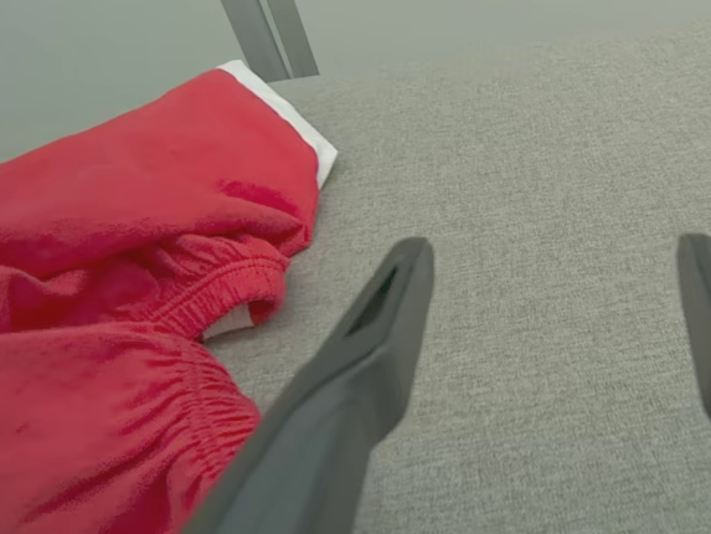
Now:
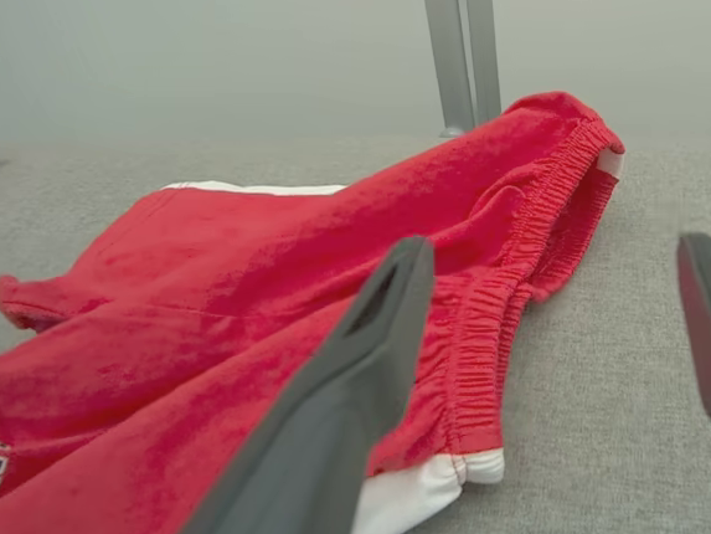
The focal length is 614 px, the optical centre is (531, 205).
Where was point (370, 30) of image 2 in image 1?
out of view
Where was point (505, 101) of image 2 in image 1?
[316, 50]
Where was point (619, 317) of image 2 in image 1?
[413, 203]
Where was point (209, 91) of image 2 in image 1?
out of view
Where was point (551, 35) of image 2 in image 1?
out of view
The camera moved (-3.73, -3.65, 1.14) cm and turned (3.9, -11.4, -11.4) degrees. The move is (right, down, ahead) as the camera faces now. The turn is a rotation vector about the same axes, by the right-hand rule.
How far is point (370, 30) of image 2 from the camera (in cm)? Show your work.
Same point in image 1: out of view, so can't triangulate
Estimated depth ≈ 73.0 cm
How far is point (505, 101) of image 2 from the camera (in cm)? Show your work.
Same point in image 1: (316, 50)
Lens distortion: small
Corrected for the turn = (316, 50) rotated by (-3.9, 11.4, 11.4) degrees = (476, 74)
Parallax in x = 476 − 505 = -29 px
Pixels from centre = 476 − 531 = -55 px
Depth = (focal length × move right − pixels from centre × move ahead) ÷ parallax = (614 × (-3.73) − (-55) × 1.14) ÷ (-29) = (-2290.22 − (-62.7)) ÷ (-29) = -2227.52 ÷ (-29) = 76.8 cm
